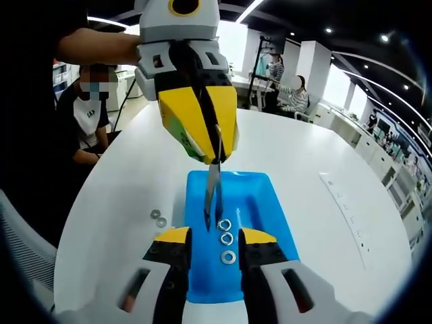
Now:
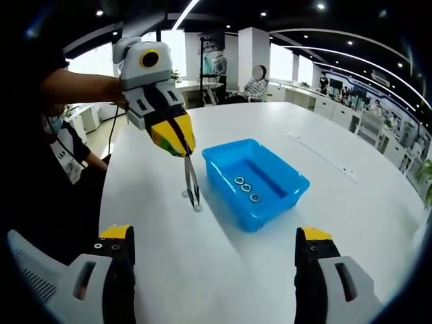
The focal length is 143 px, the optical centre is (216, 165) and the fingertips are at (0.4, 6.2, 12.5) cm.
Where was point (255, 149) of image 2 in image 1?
[263, 189]
